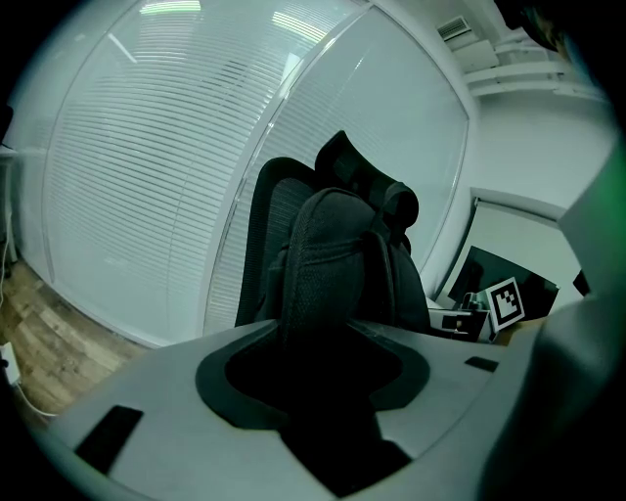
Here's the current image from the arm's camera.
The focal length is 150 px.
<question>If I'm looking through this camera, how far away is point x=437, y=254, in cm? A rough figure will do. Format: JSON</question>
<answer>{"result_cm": 93}</answer>
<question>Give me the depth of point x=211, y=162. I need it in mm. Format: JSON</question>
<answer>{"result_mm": 372}</answer>
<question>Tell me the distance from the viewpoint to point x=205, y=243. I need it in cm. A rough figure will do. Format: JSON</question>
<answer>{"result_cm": 45}</answer>
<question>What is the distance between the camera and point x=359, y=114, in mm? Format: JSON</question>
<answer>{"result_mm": 456}</answer>
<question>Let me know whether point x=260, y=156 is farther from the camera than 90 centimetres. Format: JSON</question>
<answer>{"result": false}</answer>
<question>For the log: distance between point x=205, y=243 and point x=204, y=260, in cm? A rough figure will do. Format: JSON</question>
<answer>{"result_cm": 7}</answer>
